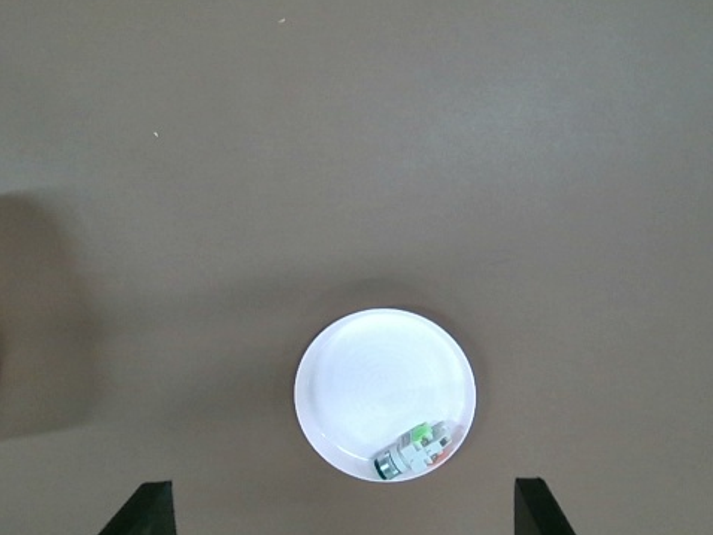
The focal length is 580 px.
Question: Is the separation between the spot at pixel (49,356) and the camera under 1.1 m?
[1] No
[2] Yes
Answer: 2

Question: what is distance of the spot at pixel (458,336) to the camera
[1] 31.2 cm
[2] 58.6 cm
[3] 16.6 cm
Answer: 2

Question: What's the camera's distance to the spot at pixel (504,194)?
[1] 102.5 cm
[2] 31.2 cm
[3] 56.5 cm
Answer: 3

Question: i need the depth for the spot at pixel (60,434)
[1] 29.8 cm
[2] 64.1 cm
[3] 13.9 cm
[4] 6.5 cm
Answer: 2

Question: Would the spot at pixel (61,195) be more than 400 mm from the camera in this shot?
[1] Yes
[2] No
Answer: 1

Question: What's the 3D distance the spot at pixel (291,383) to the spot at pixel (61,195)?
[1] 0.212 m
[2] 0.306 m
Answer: 2

